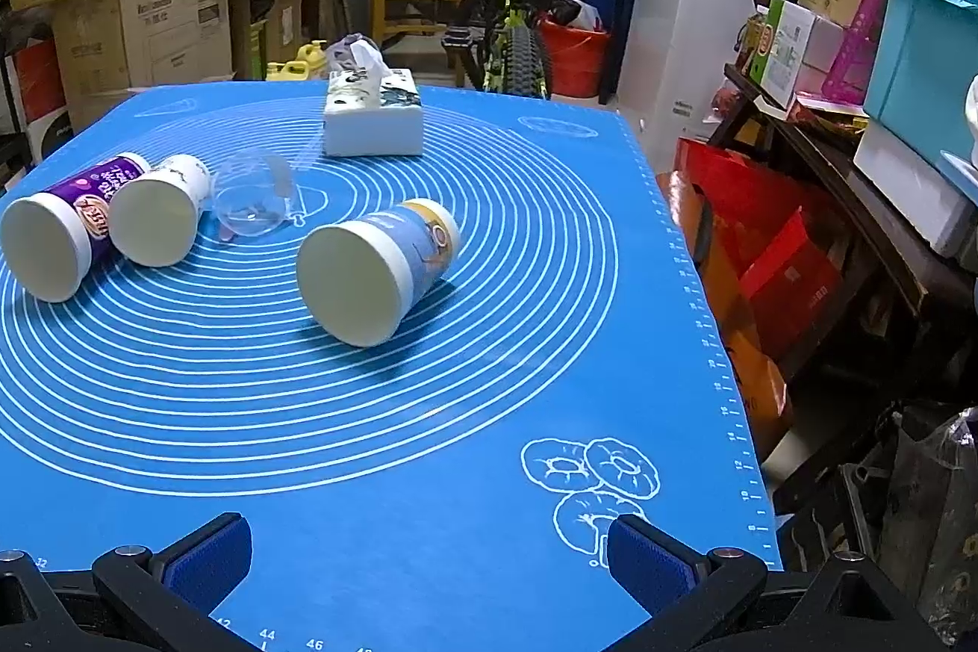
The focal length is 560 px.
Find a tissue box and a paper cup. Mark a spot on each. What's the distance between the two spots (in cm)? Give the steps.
Tissue box: at (366, 116), depth ~ 44.2 cm
Paper cup: at (362, 271), depth ~ 27.1 cm
Gap in the image plane ~ 18.2 cm
Depth gap = 44.2 - 27.1 = 17.1 cm
Distance = sqrt(gap in the image plane**2 + depth gap**2) = sqrt(18.2**2 + 17.1**2) = 25.0 cm
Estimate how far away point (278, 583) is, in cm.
21.2
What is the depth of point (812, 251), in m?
0.676
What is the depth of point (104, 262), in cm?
35.4
